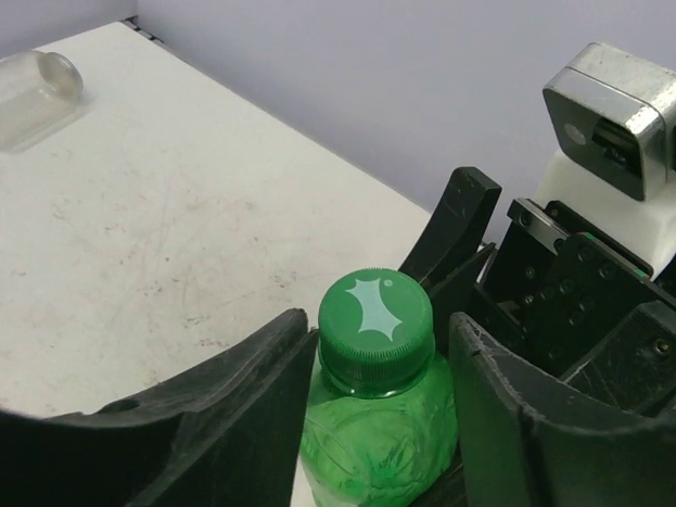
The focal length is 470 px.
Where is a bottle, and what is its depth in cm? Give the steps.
Location: (17, 97)
Endpoints: (0, 60), (32, 136)
Size in the image = √((32 − 0)² + (136 − 60)²) = 82 px
Physical size ≈ 9.4 cm
Depth = focal length × physical size / size in the image = 470 × 9.4 / 82 = 53.9 cm
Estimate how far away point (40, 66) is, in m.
0.57
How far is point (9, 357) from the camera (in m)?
0.41
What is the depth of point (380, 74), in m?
0.69
